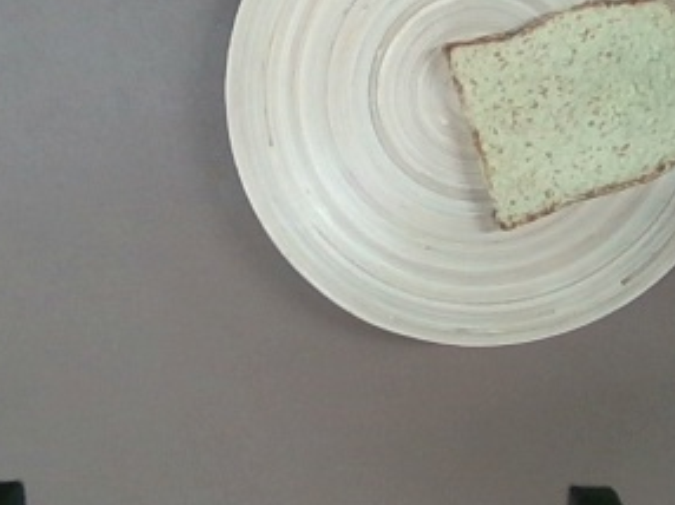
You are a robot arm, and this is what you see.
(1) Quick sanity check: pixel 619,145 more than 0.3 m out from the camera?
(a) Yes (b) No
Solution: a
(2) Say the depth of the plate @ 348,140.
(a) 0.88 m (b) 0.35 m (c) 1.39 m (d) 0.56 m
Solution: d
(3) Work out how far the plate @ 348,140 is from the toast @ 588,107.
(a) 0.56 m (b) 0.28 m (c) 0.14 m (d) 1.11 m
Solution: c
